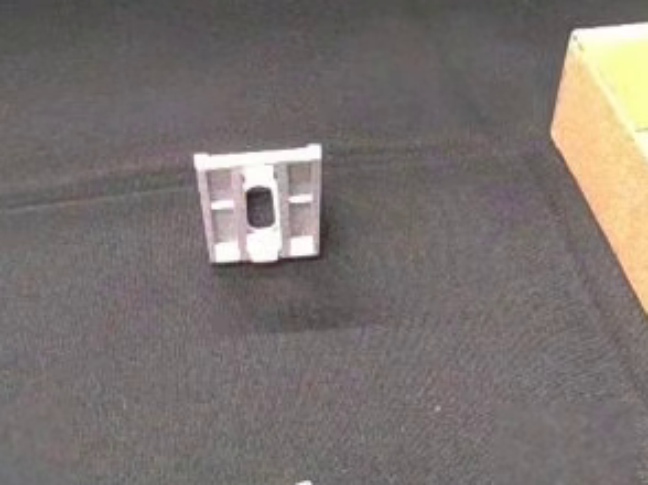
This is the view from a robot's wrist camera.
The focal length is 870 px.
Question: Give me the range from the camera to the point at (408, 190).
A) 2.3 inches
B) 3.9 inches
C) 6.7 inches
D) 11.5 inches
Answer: D) 11.5 inches

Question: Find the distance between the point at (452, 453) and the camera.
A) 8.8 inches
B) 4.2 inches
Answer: A) 8.8 inches

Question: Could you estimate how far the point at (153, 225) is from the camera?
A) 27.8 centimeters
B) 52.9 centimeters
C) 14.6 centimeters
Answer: A) 27.8 centimeters

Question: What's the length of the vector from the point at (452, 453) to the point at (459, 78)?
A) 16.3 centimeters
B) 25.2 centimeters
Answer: A) 16.3 centimeters

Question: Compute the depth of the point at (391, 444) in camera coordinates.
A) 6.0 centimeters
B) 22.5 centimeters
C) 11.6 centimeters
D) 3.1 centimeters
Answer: B) 22.5 centimeters

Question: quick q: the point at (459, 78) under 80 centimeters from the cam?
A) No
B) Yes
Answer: B) Yes

